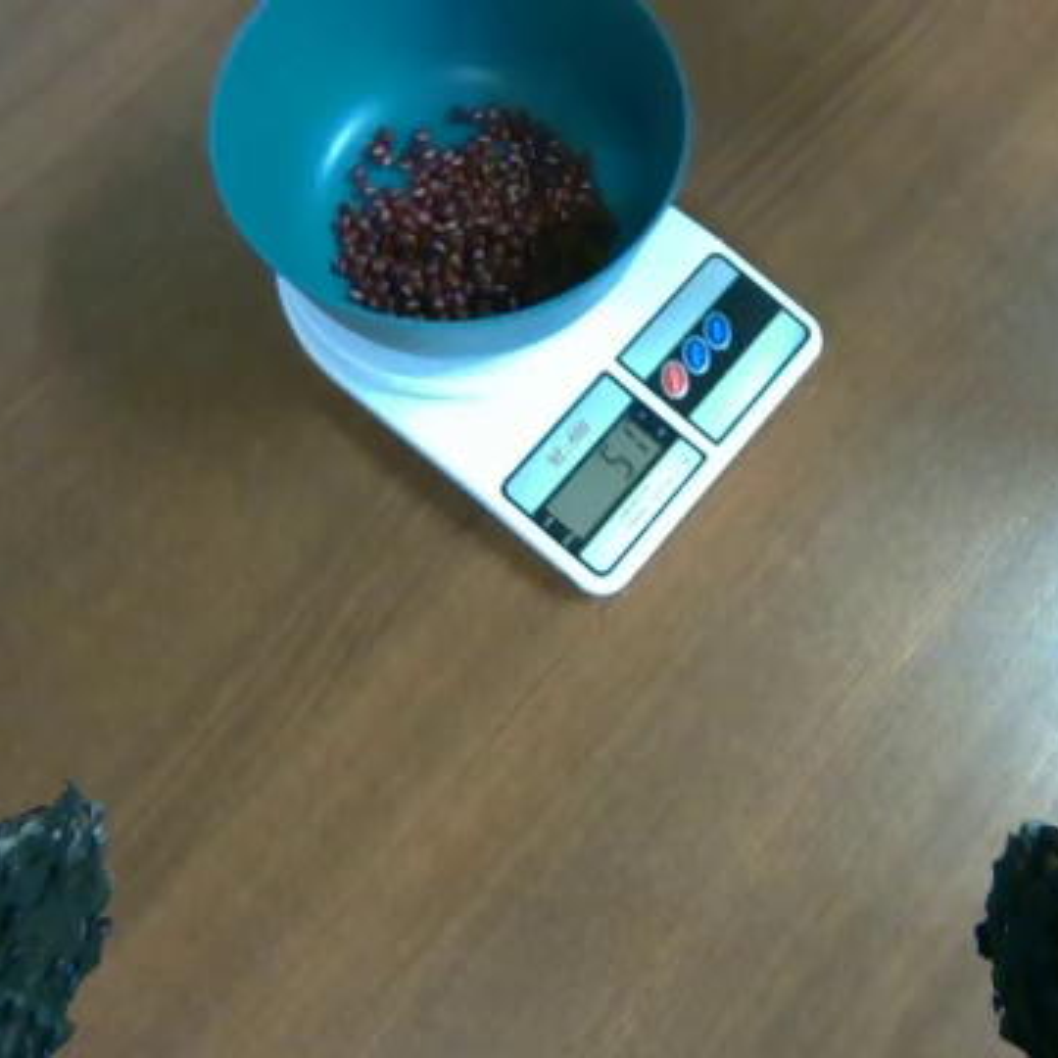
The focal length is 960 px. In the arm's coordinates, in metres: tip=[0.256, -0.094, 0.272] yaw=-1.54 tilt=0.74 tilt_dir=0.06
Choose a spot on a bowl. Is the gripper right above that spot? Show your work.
Bowl: at (348, 69)
Where the gripper would land: (581, 828)
Gap right in the picture ≈ -0.092 m
Gap up in the picture ≈ 0.292 m
Picture right, in the arm's axes = (cos(yaw), sin(yaw)) = (cos(-1.54), sin(-1.54)) = (0.031, -1.000)
Picture up, in the arm's axes = (-sin(yaw), cos(yaw)) = (1.000, 0.031)
Move = gap right * picture right + gap up * picture up = -0.092 * (0.031, -1.000) + 0.292 * (1.000, 0.031) = (0.289, 0.101) m
New position = tip + move = (0.256, -0.094) + (0.289, 0.101) = (0.545, 0.007) m
Distance to move = sqrt(0.289^2 + 0.101^2) = 0.306 m
Lined up (within 0.02 m)? 0.306 >= 0.02, so no
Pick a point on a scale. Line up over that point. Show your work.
Scale: at (592, 427)
Where the gripper would land: (581, 828)
Gap right in the picture ≈ 0.005 m
Gap up in the picture ≈ 0.157 m
Picture right, in the arm's axes = (cos(yaw), sin(yaw)) = (cos(-1.54), sin(-1.54)) = (0.031, -1.000)
Picture up, in the arm's axes = (-sin(yaw), cos(yaw)) = (1.000, 0.031)
Move = gap right * picture right + gap up * picture up = 0.005 * (0.031, -1.000) + 0.157 * (1.000, 0.031) = (0.157, 0.000) m
New position = tip + move = (0.256, -0.094) + (0.157, 0.000) = (0.413, -0.094) m
Distance to move = sqrt(0.157^2 + 0.000^2) = 0.157 m
Already lined up (within 0.02 m)? 0.157 >= 0.02, so no
